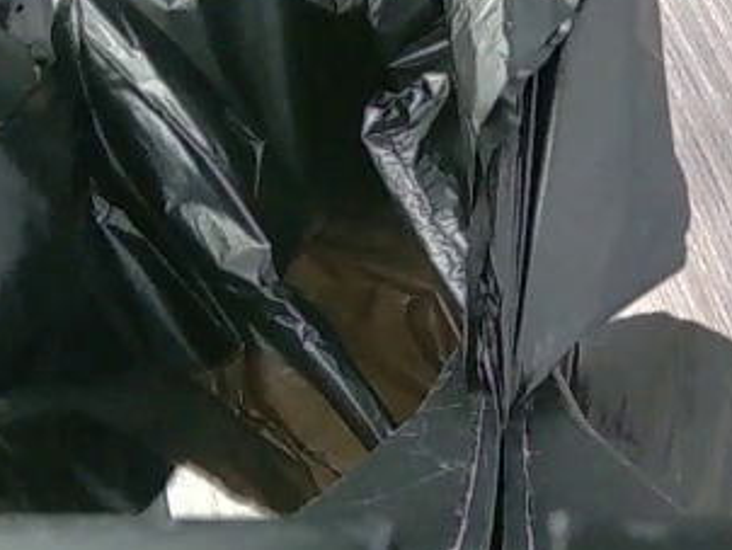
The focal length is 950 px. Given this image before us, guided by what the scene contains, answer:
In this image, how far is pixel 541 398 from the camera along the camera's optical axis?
0.114m

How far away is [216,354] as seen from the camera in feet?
0.529

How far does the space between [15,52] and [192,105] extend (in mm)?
437

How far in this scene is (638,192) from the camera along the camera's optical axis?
11.9 centimetres

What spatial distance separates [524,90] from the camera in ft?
0.367

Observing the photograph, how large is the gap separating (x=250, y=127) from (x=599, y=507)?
90 millimetres

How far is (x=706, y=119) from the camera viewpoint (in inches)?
16.23

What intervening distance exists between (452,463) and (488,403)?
2.0 cm

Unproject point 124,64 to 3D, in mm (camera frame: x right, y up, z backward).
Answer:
(-35, 32, -148)

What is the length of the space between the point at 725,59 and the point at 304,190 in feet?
1.076

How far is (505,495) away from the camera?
88 millimetres

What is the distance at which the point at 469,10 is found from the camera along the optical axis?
0.115 meters

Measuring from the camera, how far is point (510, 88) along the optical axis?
0.359 feet

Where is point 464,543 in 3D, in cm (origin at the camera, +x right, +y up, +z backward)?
(0.8, -2.1, -7.3)

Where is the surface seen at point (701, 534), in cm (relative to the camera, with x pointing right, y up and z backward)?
(1.2, -0.9, -3.3)

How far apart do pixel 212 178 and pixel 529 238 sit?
6.1cm

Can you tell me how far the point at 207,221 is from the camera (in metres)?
0.154
